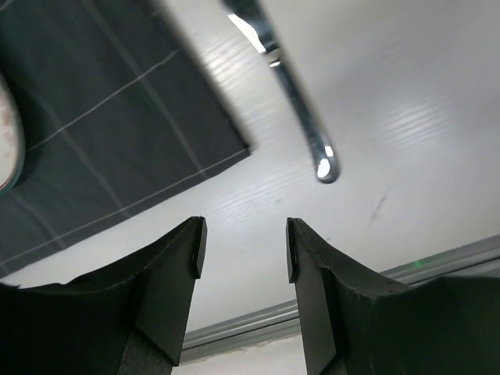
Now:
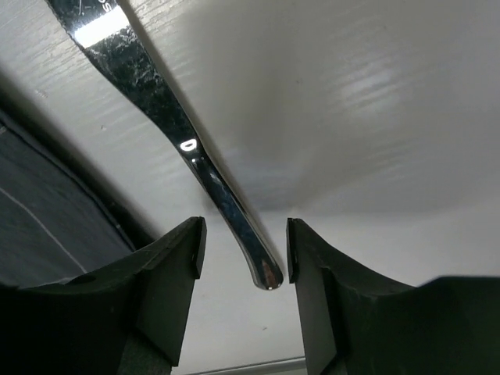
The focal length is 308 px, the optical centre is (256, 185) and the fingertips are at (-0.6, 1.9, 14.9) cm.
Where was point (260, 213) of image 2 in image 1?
[320, 107]
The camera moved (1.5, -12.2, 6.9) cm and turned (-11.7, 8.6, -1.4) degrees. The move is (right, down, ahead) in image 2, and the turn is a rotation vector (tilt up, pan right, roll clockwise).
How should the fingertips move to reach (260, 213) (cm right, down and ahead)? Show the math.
Same point in image 1: (320, 107)
Lens distortion: small
Without the rotation = (320, 107) rotated by (11.7, -8.6, 1.4) degrees = (279, 39)
Disparity in y = 39 - 213 = -174 px
Pixels from centre = 39 - 185 = -146 px
Depth = (focal length · move down - pixels from centre · move ahead) / disparity = (308 · (-12.2) - (-146) · 6.9) / (-174) = (-3757.6 - (-1007.4)) / (-174) = -2750.2 / (-174) = 15.8 cm
Right of the camera = (x - centre x) · depth / focal length = (260 - 256) · 15.8 / 308 = 0.2 cm
Down from the camera = (y - centre y) · depth / focal length = (213 - 185) · 15.8 / 308 = 1.4 cm
From the fingertips = (right, down, depth) - fingertips = (0.2, 1.4, 15.8) - (-0.6, 1.9, 14.9) = (0.8, -0.5, 0.9) cm
Between the fingers? maybe
